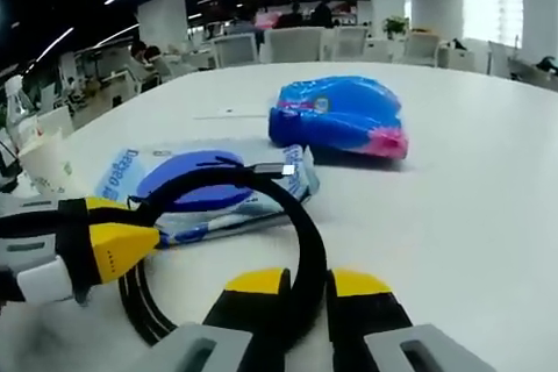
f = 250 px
In this photo, the way the pouch must go, left or right, to reach the pack is left.
Toward the pack, the pouch must move in the image in this vertical direction: down.
